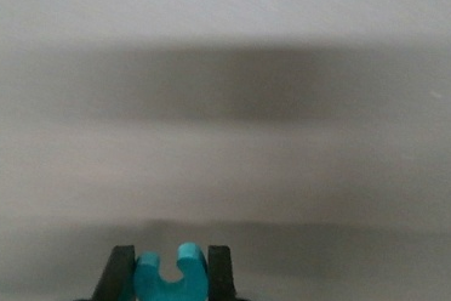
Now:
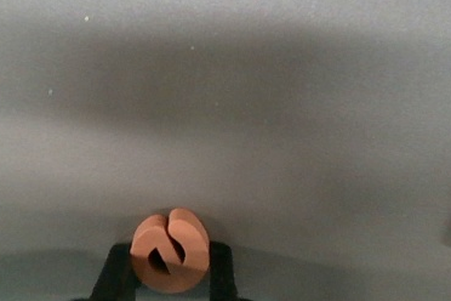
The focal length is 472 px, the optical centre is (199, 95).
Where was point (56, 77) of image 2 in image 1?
[410, 142]
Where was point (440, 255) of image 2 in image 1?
out of view
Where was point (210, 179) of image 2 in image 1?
out of view
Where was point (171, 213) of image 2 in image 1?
out of view
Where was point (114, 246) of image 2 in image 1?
on the gripper
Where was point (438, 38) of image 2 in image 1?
out of view
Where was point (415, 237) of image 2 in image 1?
out of view
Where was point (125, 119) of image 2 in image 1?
out of view
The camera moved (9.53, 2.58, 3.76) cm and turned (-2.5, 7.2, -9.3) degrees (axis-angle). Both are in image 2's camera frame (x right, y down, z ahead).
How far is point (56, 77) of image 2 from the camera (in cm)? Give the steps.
In image 1: (410, 142)
Lens distortion: small
Corrected for the turn = (410, 142) rotated by (2.5, -7.2, 9.3) degrees = (334, 147)
Parallax in x = 334 - 56 = 278 px
Pixels from centre = 334 - 199 = 135 px
Depth = (focal length * move right - pixels from centre * move ahead) / parallax = (472 * 9.53 - 135 * 3.76) / 278 = (4498.16 - 507.6) / 278 = 3990.56 / 278 = 14.4 cm
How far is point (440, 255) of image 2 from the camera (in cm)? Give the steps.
In image 1: out of view, so can't triangulate
Depth by eye ~ 15.6 cm
